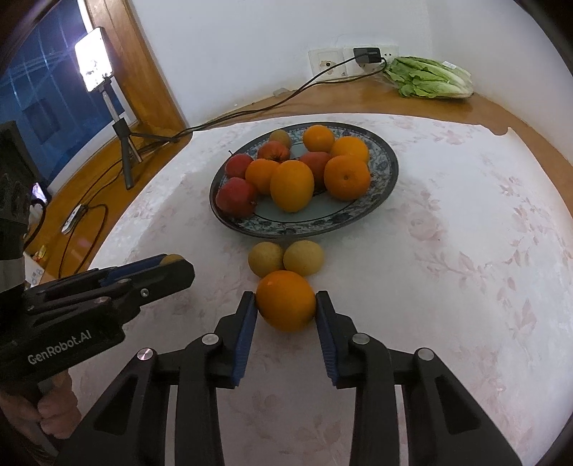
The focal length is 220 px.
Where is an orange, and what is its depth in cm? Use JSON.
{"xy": [285, 298], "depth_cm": 10.6}
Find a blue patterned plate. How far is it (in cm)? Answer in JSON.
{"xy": [325, 214], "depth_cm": 16.5}
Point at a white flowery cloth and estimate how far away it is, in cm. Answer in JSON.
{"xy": [460, 267], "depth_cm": 11.5}
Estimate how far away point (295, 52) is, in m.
0.38
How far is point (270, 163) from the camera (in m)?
0.18
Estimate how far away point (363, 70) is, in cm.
42.1
